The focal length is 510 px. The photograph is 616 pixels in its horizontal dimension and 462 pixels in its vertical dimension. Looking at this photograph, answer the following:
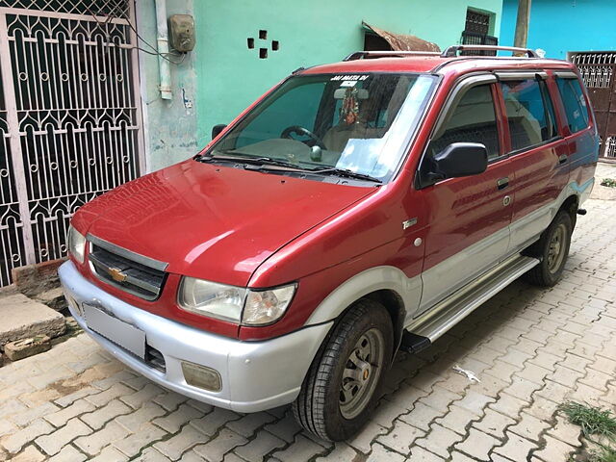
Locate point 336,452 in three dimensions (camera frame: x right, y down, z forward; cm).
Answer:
(15, 114, 263)

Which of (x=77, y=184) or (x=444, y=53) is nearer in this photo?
(x=444, y=53)

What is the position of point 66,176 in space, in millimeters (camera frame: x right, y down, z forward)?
(-2111, -476, 4477)

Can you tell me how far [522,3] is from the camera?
31.5 feet

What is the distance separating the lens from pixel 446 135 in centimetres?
306

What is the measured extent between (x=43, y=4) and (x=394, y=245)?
3614 mm

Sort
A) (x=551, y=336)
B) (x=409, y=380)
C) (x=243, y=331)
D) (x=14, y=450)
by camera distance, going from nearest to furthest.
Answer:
(x=243, y=331), (x=14, y=450), (x=409, y=380), (x=551, y=336)

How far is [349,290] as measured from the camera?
94.6 inches

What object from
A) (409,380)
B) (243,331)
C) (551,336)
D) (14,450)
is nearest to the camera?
(243,331)

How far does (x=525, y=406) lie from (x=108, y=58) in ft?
14.1

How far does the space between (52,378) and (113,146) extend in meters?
2.29

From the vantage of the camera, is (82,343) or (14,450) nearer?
(14,450)

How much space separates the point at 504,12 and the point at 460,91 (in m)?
18.2

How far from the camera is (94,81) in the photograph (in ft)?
14.7

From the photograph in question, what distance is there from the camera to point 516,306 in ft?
14.7

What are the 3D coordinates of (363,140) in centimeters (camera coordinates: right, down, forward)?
(32, -53, 299)

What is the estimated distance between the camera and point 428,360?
3.54 metres

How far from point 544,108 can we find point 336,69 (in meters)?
1.88

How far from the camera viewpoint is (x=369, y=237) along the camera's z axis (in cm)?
250

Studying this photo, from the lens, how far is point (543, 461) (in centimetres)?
261

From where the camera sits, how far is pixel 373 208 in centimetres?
253

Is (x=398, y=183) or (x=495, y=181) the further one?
(x=495, y=181)

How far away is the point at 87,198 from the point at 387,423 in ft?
10.9
